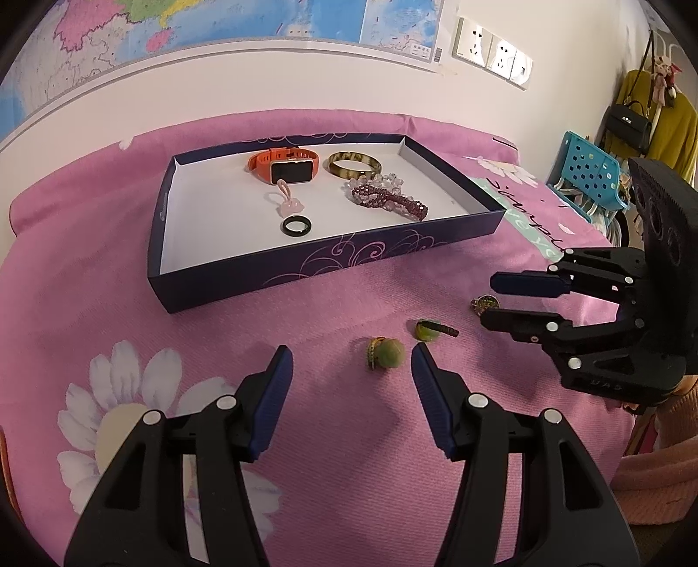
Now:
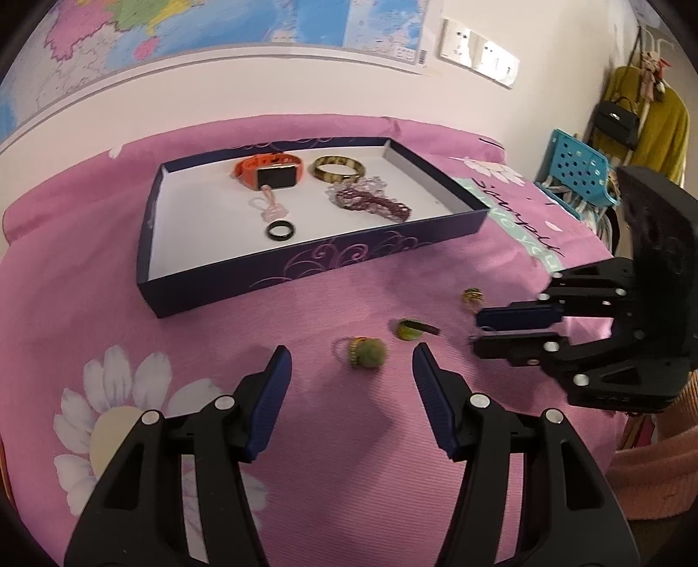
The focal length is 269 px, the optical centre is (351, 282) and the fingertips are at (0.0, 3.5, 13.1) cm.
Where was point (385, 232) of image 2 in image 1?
[403, 230]
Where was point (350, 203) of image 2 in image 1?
[367, 200]
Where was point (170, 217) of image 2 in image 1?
[183, 211]
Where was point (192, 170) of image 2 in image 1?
[205, 163]
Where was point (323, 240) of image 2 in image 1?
[340, 237]
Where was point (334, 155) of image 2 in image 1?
[350, 151]
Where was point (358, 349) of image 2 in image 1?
[376, 350]
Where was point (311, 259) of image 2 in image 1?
[329, 256]
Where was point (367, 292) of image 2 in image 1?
[385, 291]
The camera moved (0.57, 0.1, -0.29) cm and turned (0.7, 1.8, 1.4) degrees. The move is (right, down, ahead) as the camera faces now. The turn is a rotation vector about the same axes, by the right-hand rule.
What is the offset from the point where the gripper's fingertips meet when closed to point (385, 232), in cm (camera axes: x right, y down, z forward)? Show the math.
In image 1: (403, 230)
Lens distortion: small
With the camera's turn undone = (403, 230) rotated by (-0.7, -1.8, -1.4) degrees = (393, 233)
Shift in x = 393 - 385 = 8 px, too small to triangulate
Estimated depth: about 18.4 cm
Right of the camera = (x - centre x) * depth / focal length = (385 - 351) * 18.4 / 269 = 2.3 cm
Down from the camera = (y - centre y) * depth / focal length = (232 - 282) * 18.4 / 269 = -3.4 cm
From the fingertips = (right, down, depth) - fingertips = (2.3, -3.4, 18.4) - (0.0, 3.5, 13.1) = (2.3, -6.9, 5.3) cm
Would closing now pinch that exact spot? no
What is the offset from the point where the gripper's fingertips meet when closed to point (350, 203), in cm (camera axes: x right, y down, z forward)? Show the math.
In image 1: (367, 200)
Lens distortion: small
With the camera's turn undone = (367, 200) rotated by (-0.7, -1.8, -1.4) degrees = (357, 203)
Shift in x = 357 - 350 = 7 px, too small to triangulate
Estimated depth: about 24.0 cm
Right of the camera: about -0.1 cm
Down from the camera: about -7.2 cm
From the fingertips = (right, down, depth) - fingertips = (-0.1, -7.2, 24.0) - (0.0, 3.5, 13.1) = (-0.1, -10.7, 10.9) cm
Would closing now pinch that exact spot? no
